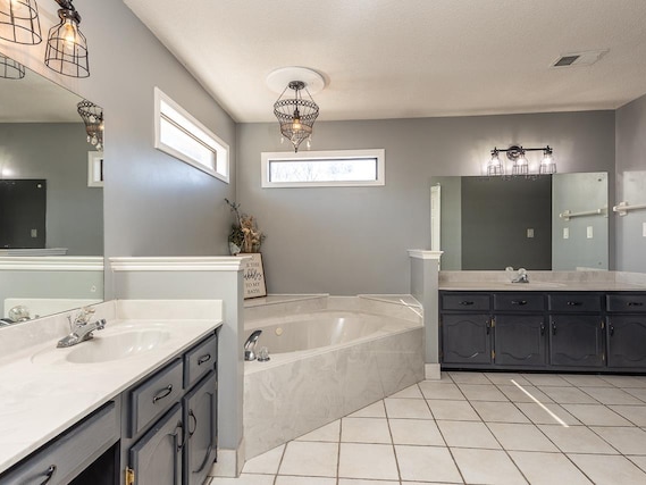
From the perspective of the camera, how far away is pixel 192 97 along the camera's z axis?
290cm

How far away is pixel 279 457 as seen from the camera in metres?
2.06

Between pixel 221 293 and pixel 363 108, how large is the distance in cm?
254

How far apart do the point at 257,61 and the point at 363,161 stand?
1.69 m

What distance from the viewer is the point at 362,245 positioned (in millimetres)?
3981

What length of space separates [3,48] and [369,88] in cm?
249

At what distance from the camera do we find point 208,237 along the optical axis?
329 centimetres

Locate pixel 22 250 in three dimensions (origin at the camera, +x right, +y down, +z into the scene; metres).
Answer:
(-1.18, 0.03, 1.41)

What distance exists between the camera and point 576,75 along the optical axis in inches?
116

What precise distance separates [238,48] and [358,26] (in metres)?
0.84

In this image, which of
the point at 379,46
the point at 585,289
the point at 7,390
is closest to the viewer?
the point at 7,390

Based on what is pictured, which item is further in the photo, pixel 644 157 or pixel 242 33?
pixel 644 157

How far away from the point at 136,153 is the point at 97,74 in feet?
1.49

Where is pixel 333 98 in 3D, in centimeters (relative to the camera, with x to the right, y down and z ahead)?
(10, -134, 336)

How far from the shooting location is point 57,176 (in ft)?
5.12

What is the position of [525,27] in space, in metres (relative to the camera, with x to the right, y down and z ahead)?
(1.27, -1.35, 2.27)

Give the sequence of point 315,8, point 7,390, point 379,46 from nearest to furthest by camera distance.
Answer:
point 7,390, point 315,8, point 379,46

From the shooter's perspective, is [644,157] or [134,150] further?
[644,157]

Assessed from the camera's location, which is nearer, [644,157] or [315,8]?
[315,8]

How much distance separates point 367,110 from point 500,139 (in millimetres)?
1467

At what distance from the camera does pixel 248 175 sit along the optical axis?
4050mm

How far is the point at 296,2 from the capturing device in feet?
6.71

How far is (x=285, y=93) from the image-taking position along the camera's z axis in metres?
3.24
